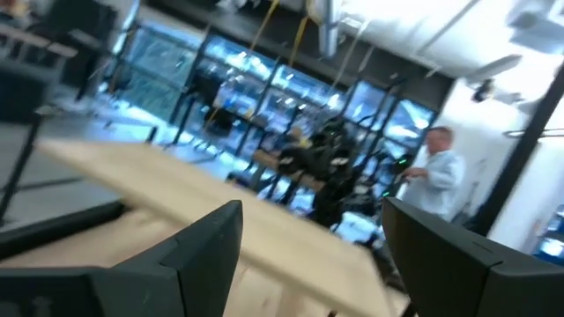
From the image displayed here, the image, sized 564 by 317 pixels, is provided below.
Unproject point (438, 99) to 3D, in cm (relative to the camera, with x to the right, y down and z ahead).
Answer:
(218.5, -88.4, 402.7)

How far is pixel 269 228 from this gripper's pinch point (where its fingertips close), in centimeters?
24.8

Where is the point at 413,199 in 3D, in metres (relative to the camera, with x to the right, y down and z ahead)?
(0.985, 0.291, 2.167)

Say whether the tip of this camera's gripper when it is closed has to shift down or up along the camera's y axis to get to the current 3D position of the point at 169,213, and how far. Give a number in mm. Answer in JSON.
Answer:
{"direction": "down", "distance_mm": 30}

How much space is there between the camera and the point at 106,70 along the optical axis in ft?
11.951

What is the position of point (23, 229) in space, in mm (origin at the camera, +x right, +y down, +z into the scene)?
(-312, 81, 338)

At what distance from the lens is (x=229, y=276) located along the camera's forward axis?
89 millimetres

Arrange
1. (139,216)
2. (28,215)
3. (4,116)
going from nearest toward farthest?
(139,216), (28,215), (4,116)

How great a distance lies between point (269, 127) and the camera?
373.9 centimetres

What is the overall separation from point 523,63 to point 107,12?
496.3 cm

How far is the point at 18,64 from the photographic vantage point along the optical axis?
2.480 m

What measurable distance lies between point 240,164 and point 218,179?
11.026ft

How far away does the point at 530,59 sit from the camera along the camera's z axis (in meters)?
3.315

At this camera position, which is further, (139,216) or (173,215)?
(139,216)

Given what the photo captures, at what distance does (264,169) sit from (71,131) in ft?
7.110

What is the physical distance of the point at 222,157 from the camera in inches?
150.15

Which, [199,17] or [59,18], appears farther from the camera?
[199,17]

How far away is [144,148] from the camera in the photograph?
431mm

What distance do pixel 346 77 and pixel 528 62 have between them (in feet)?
6.991

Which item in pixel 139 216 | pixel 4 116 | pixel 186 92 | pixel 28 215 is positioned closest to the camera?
pixel 139 216

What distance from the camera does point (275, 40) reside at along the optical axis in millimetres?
3929

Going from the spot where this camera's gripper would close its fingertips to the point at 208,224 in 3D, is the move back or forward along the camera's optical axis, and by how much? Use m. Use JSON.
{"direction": "back", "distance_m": 0.028}

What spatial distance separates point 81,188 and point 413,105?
397.3cm

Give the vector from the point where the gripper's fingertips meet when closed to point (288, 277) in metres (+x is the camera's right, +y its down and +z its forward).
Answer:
(-0.006, 0.087, 0.148)

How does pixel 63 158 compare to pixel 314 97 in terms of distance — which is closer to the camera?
pixel 63 158

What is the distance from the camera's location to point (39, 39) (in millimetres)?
2607

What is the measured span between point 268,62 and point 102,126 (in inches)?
87.00
